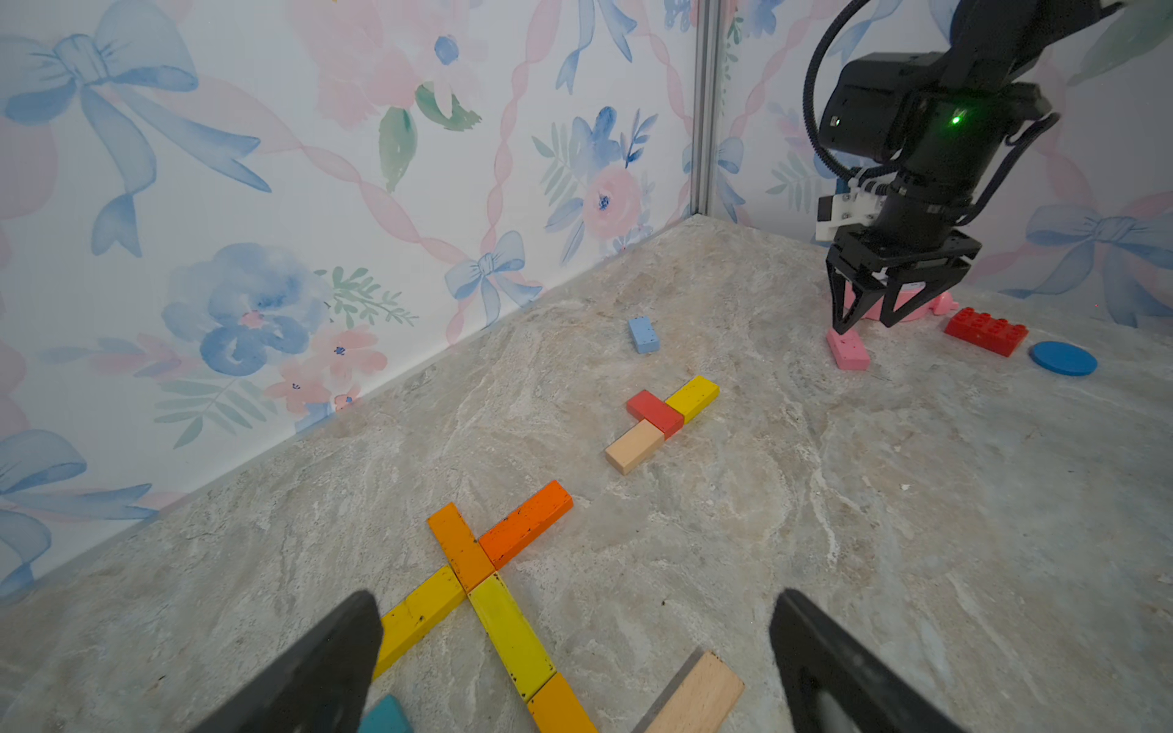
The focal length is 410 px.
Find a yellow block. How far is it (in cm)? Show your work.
Location: (527, 663)
Opposite edges: (481, 583), (541, 687)
Size in the image = sqrt((541 - 481)**2 + (687 - 583)**2) = 120 px
True size ~ 8.6 cm
Depth = focal length * true size / size in the image = 410 * 8.6 / 120 = 29.4 cm
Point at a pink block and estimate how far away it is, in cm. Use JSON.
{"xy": [849, 352], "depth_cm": 48.1}
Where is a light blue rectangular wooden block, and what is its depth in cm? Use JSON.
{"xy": [645, 337], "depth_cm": 55.5}
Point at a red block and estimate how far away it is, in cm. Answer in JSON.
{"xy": [991, 334], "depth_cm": 46.2}
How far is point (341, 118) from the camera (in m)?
0.46
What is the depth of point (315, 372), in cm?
54.3
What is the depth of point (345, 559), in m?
0.39
